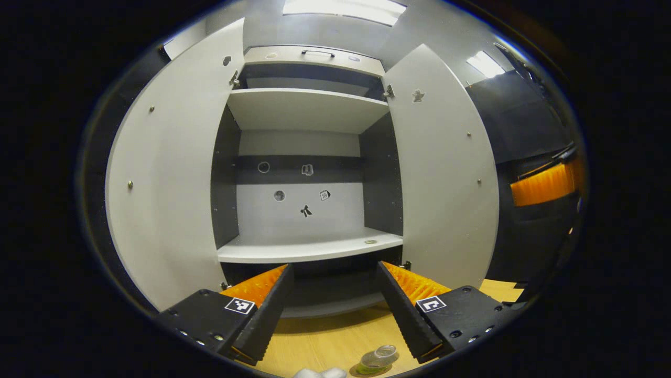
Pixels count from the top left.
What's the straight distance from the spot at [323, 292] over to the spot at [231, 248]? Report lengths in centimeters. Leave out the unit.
32.7

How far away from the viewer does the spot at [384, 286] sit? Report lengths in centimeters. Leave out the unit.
11.7

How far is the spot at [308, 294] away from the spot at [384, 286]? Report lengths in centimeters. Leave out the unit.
45.5

